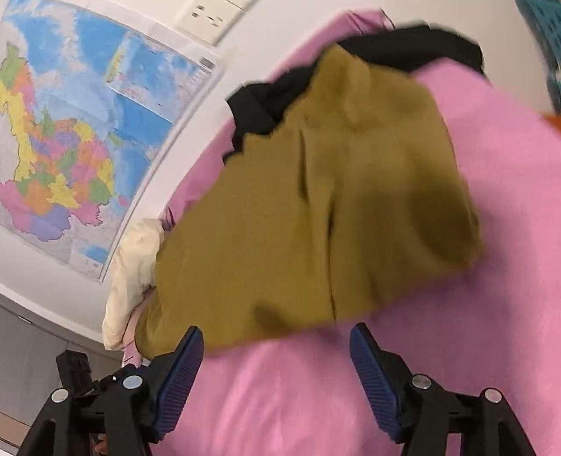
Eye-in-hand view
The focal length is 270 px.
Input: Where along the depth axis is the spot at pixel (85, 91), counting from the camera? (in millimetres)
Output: 409
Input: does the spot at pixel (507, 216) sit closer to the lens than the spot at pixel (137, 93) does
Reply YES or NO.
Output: YES
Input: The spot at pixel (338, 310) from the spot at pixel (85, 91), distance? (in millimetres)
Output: 610
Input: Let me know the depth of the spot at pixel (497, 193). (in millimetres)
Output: 112
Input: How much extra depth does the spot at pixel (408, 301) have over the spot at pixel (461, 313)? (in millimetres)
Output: 29
